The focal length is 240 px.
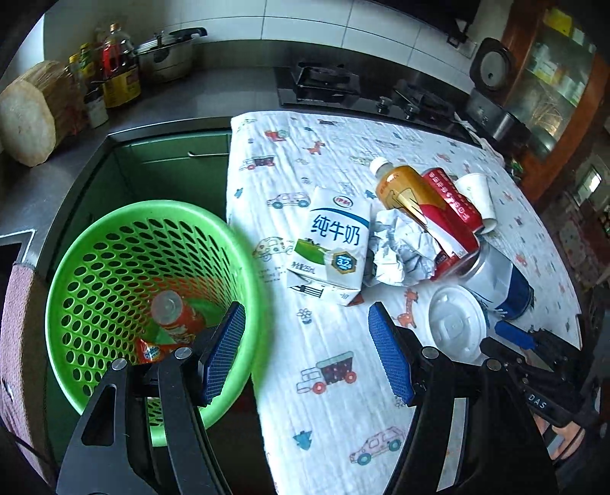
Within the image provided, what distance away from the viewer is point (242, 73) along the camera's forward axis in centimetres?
63.2

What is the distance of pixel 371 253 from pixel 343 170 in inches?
6.82

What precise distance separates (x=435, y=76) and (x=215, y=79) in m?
1.00

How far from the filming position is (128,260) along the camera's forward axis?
0.871 feet

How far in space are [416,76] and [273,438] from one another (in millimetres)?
1278

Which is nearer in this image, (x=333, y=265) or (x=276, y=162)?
(x=333, y=265)

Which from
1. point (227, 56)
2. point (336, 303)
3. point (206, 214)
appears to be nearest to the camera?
point (336, 303)

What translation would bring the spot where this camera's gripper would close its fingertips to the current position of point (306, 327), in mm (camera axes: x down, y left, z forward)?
(38, 1, 72)

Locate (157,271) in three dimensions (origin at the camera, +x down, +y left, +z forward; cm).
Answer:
(4.0, 23.6, 31.5)

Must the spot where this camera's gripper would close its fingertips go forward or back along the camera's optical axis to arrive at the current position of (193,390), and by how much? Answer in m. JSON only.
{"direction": "back", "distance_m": 0.069}

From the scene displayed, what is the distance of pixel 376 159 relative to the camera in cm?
30.0

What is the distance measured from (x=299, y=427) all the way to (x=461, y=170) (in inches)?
22.23

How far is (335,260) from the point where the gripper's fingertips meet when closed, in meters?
0.07

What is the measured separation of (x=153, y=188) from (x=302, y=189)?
0.49m

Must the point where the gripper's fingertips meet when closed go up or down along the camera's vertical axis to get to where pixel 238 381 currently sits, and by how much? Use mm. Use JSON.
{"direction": "down", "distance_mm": 69}

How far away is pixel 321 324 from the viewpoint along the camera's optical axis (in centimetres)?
20.6

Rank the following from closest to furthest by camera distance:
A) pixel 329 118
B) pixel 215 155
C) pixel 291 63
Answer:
pixel 329 118 → pixel 215 155 → pixel 291 63

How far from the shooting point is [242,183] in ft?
0.98

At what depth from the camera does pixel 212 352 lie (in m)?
0.08

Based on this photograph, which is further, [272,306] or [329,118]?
[329,118]

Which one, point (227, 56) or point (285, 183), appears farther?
point (227, 56)

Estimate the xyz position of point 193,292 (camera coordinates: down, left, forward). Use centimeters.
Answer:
(8.2, 20.2, 37.6)

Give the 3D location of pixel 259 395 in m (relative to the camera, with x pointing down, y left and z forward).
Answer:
(0.124, 0.040, 0.164)

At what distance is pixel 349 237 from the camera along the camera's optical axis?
0.21m

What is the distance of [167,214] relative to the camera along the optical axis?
0.24 metres

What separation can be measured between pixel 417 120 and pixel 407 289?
2.007ft

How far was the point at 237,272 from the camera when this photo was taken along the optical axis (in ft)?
0.71
